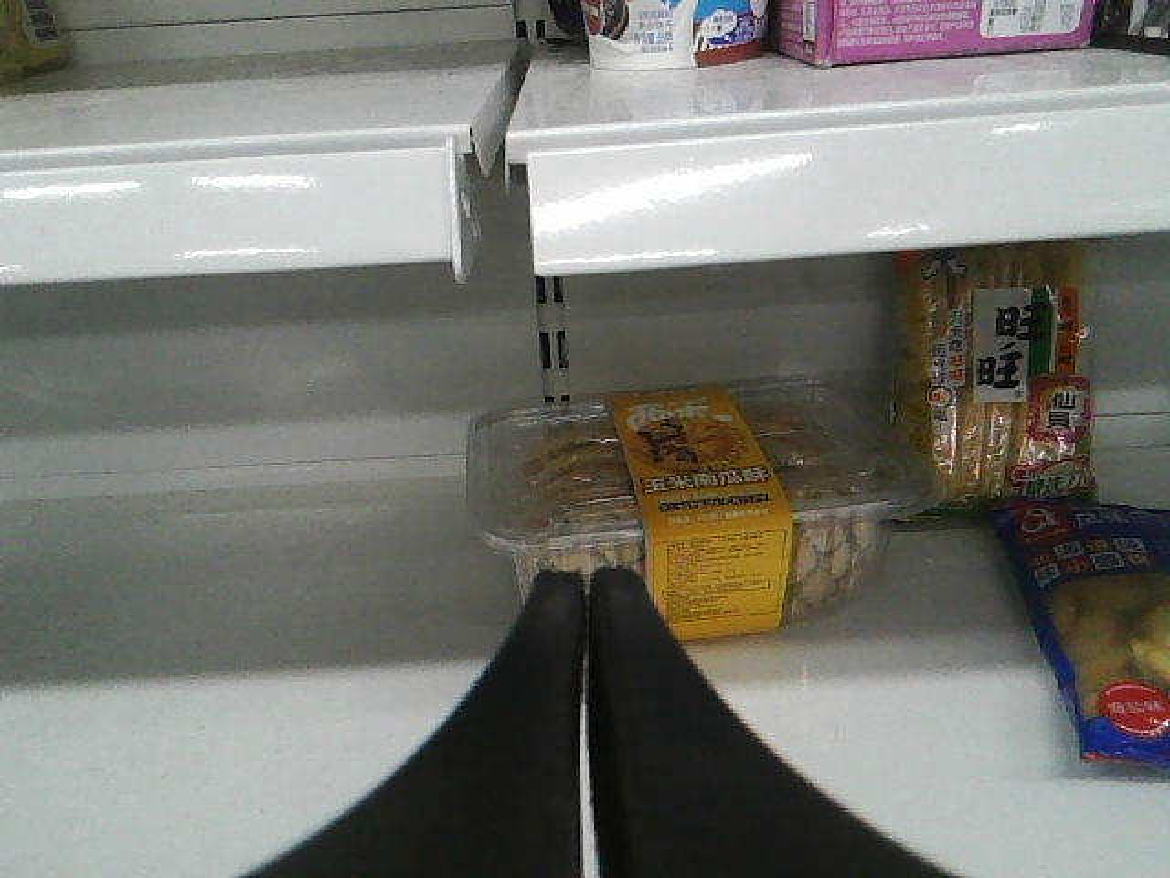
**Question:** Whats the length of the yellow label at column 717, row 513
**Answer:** 5.9 inches

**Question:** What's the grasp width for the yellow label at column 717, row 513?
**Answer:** 2.8 inches

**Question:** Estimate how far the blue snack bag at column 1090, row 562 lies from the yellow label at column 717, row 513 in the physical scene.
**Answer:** 8.1 inches

